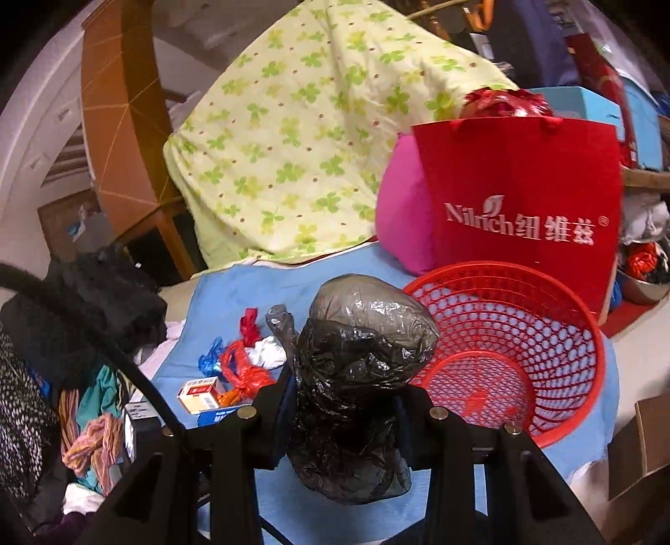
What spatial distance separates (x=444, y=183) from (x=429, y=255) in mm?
197

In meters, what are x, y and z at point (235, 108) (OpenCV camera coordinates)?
(-0.490, -0.874, 0.897)

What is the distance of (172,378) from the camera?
51.7cm

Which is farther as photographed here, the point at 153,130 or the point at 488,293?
the point at 153,130

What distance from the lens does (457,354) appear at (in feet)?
1.145

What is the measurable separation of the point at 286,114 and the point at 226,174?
0.386 meters

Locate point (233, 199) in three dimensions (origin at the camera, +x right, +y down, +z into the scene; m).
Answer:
(-0.471, -0.427, 1.020)

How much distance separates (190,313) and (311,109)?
37.76 inches

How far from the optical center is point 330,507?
0.729 ft

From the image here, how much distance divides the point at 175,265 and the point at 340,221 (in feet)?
2.641

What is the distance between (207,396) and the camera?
0.380m

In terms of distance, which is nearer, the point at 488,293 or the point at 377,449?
the point at 377,449

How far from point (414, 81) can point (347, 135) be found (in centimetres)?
44.6

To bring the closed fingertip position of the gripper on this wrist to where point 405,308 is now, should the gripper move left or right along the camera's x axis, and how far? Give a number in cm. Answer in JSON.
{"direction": "right", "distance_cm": 2.3}

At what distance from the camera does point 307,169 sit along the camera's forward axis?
102.2 cm

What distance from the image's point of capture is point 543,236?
269 mm

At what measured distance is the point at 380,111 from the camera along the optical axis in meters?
0.701

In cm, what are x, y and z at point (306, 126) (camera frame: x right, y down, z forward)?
(-14.5, -73.4, 94.2)

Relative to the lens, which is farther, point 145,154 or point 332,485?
point 145,154

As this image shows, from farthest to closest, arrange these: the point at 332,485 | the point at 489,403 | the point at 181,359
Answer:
1. the point at 181,359
2. the point at 489,403
3. the point at 332,485

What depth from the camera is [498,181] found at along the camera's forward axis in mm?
274

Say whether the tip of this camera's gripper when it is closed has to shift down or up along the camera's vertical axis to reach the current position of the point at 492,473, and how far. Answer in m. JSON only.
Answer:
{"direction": "down", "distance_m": 0.019}

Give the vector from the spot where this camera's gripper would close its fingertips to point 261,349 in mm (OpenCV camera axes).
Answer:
(-145, 62, 323)

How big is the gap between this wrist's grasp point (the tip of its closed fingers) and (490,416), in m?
0.257

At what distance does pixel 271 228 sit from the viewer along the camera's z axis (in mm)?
1008

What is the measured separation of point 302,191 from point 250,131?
1.310 ft

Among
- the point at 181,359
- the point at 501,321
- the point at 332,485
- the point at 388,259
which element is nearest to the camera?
the point at 332,485
